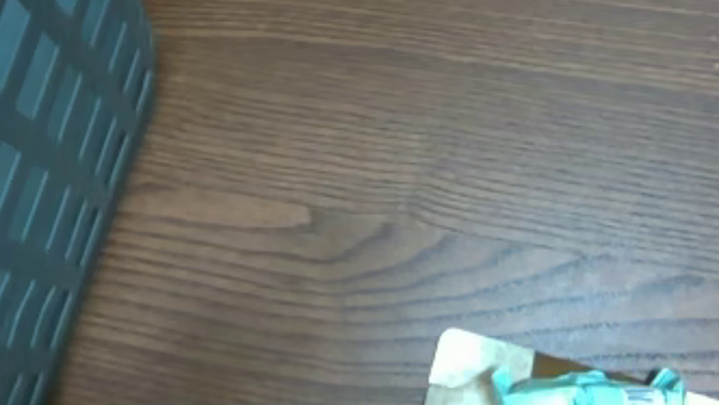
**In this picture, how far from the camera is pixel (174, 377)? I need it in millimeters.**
332 mm

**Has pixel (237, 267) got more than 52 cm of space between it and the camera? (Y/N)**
N

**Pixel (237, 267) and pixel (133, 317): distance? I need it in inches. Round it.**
2 in

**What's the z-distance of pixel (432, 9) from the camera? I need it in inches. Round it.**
15 in

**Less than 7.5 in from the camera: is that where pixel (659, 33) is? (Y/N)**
N

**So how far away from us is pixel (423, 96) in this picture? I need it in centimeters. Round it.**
36 cm

